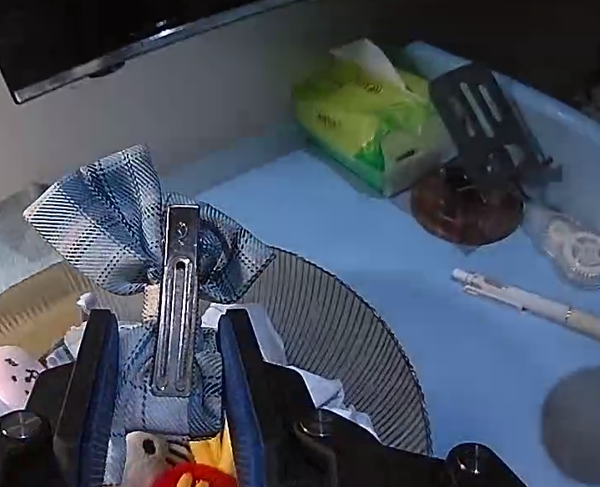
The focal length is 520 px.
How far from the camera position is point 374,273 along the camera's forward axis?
365mm

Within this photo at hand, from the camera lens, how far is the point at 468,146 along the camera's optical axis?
335mm

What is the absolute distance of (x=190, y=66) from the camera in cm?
42.5

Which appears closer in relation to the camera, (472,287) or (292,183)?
(472,287)

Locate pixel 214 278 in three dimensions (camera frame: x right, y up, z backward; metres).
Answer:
(-0.022, -0.009, -0.134)

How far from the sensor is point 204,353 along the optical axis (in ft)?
0.407

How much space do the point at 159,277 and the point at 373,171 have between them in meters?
0.301

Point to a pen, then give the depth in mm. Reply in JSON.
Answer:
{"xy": [539, 307], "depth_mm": 315}

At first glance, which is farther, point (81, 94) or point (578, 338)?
point (81, 94)

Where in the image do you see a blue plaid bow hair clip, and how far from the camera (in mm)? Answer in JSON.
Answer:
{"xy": [147, 240], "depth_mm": 128}

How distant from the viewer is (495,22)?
1.919ft

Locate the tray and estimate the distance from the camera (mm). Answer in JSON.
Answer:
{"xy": [348, 313], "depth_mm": 260}

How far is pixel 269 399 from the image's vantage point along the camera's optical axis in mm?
91

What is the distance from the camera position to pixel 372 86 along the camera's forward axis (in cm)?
42.4

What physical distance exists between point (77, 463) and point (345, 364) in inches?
7.57

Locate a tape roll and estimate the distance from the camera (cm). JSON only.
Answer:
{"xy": [577, 248], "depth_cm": 33.4}

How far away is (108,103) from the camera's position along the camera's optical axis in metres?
0.406

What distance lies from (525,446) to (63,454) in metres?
0.261

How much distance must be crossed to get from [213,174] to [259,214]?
2.91 inches

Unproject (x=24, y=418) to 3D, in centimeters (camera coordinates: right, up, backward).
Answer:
(-4.4, -3.1, -7.4)

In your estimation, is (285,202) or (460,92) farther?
(285,202)
